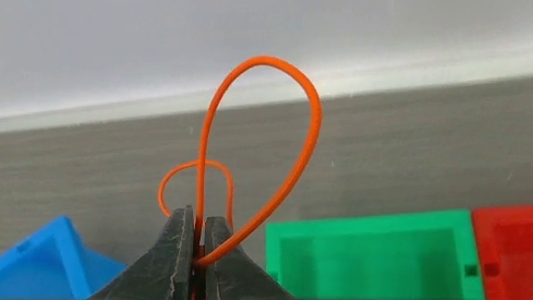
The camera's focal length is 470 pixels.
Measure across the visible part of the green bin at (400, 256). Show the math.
True span ≈ 11.8 cm
Edge pixels: (267, 256), (476, 256)
Span in the image = 476 - 267 = 209 px
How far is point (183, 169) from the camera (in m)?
0.438
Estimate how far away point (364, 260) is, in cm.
33.1
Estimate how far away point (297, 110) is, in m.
0.421
